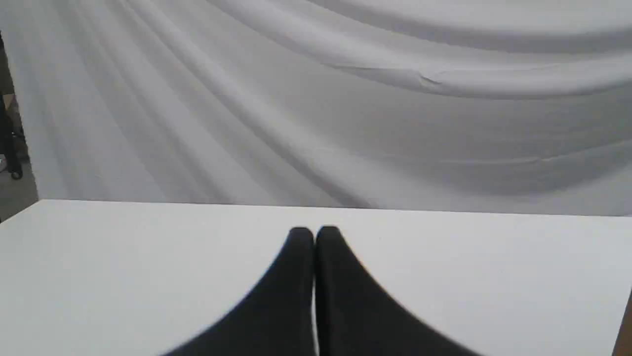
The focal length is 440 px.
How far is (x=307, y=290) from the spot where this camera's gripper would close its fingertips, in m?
0.038

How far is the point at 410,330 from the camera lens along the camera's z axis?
6.9 cm

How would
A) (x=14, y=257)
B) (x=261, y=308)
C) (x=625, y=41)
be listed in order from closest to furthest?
(x=261, y=308)
(x=14, y=257)
(x=625, y=41)

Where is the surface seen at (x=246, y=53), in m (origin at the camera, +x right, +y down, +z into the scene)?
(-0.165, -0.252, 1.142)

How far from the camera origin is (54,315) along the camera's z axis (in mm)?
492

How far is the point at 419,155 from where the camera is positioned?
4.035ft

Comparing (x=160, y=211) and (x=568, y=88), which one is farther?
(x=568, y=88)

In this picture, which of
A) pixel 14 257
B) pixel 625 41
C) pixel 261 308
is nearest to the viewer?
pixel 261 308

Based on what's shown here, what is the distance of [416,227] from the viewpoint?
0.671 meters

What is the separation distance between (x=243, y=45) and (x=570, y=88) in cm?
83.4

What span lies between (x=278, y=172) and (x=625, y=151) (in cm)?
94.2

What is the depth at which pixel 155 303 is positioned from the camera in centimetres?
50.8

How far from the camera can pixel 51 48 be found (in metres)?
1.103

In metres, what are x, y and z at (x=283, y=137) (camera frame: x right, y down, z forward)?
(-0.074, -0.039, 1.205)

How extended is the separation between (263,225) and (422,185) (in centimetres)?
69.6

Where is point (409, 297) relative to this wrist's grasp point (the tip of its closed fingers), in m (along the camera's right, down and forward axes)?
(0.110, 0.136, 0.386)

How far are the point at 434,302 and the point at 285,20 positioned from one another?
808 millimetres

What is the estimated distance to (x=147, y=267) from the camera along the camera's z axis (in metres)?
0.582

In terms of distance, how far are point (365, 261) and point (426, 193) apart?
741mm

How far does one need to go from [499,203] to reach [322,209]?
0.752 meters

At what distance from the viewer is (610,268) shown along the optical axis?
554 mm

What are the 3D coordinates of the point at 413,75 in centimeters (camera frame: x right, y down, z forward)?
(26.3, -19.6, 114.1)

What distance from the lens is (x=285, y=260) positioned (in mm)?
96

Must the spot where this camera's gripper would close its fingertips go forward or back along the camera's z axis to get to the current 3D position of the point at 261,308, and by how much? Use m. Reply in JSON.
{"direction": "back", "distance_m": 0.045}

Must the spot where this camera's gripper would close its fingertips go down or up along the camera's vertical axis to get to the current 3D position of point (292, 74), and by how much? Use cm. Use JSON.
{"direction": "up", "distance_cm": 23.1}

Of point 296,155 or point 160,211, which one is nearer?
point 160,211
